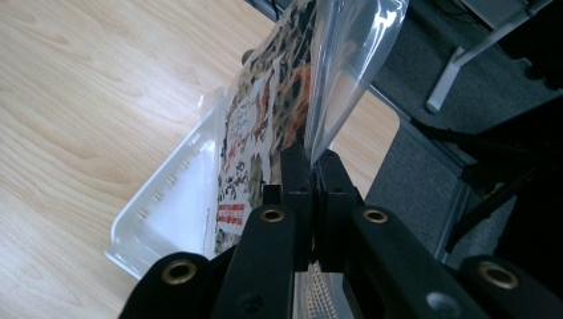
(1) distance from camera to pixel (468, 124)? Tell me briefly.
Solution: Maybe 54.4 in.
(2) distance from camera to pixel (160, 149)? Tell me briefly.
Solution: Maybe 14.6 in.
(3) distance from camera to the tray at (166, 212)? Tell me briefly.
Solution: Maybe 13.7 in.
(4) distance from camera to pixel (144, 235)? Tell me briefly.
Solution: Maybe 13.1 in.
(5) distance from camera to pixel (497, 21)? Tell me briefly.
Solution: Maybe 53.3 in.
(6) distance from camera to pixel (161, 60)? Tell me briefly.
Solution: Maybe 15.9 in.
